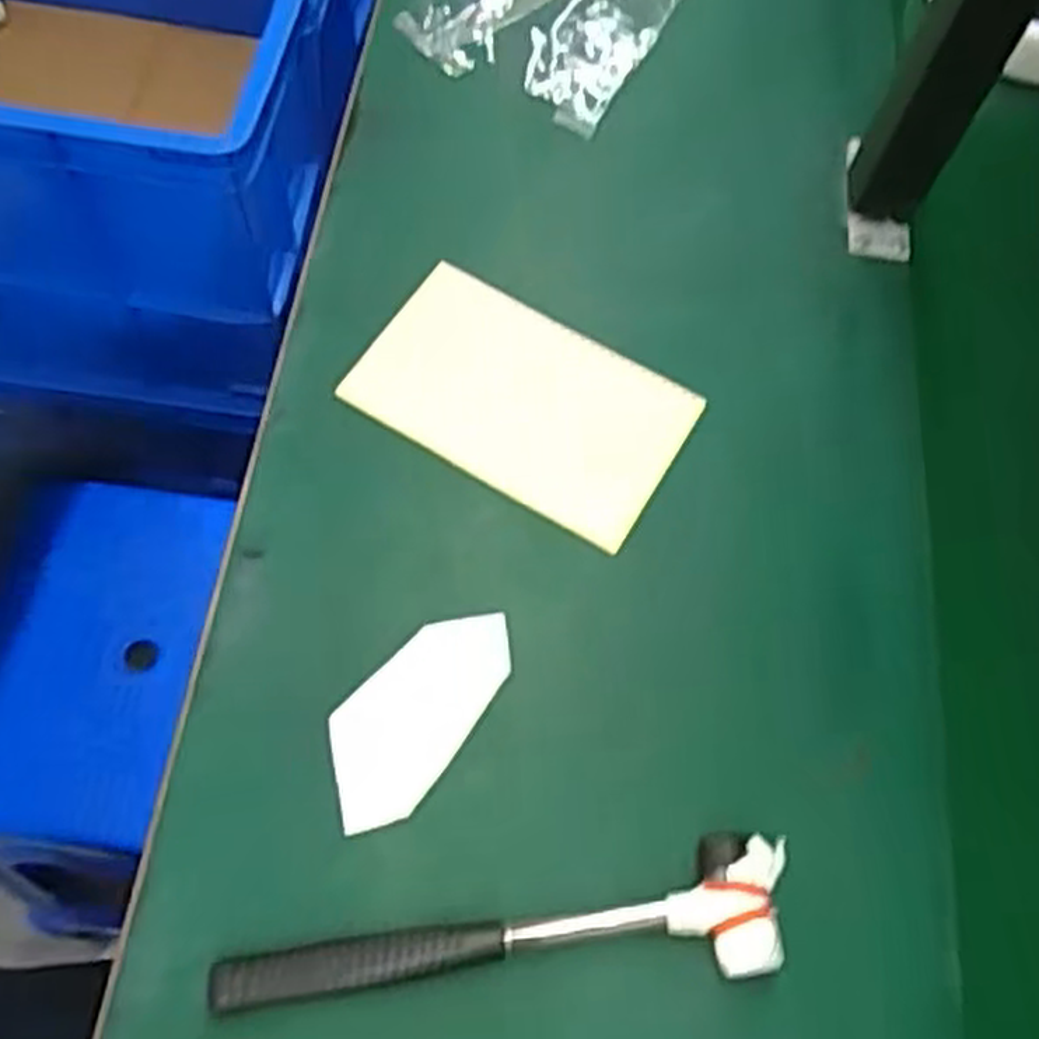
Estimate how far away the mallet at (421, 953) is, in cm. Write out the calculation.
Edge pixels: (210, 968), (780, 928)
True size ≈ 26.0 cm
Size in the image = √((780 - 210)² + (968 - 928)²) = 571 px
Focal length ≈ 1050 px
Depth = focal length · true size / size in the image = 1050 · 26.0 / 571 = 47.8 cm
